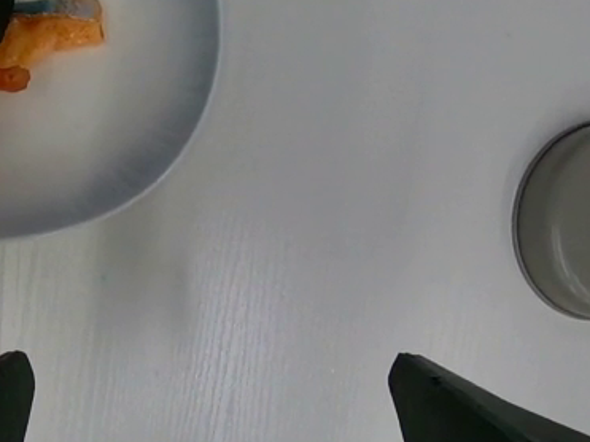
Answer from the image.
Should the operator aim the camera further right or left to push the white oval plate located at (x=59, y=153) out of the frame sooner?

right

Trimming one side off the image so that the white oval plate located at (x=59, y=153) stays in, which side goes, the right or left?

right

